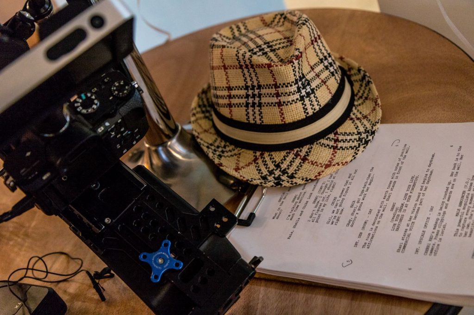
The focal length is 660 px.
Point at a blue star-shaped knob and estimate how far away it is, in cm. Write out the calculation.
Location: (160, 261)
Edges: (151, 267), (171, 254)
Size in pixels = sqrt((171 - 151)**2 + (267 - 254)**2) = 24 px
True size ~ 2.4 cm
Depth = focal length * true size / size in pixels = 660 * 2.4 / 24 = 66.0 cm
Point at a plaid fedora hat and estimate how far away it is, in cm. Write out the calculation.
Location: (282, 103)
Edges: (211, 78), (373, 135)
Size in pixels = sqrt((373 - 211)**2 + (135 - 78)**2) = 172 px
True size ~ 22.2 cm
Depth = focal length * true size / size in pixels = 660 * 22.2 / 172 = 85.2 cm
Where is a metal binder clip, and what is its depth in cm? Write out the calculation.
Location: (245, 203)
Edges: (240, 225), (261, 187)
Size in pixels = sqrt((261 - 240)**2 + (225 - 187)**2) = 43 px
True size ~ 5.6 cm
Depth = focal length * true size / size in pixels = 660 * 5.6 / 43 = 86.0 cm
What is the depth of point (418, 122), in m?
0.85
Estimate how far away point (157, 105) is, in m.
0.88
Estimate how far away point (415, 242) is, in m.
0.72
